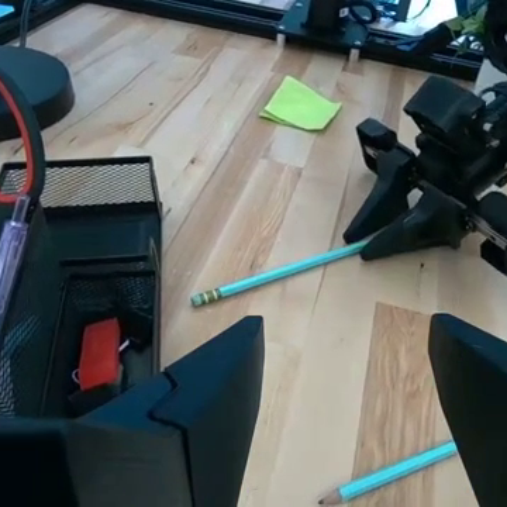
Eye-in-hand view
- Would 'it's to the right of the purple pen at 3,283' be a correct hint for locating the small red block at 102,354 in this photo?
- Yes
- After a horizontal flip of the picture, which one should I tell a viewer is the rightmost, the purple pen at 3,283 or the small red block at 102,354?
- The purple pen
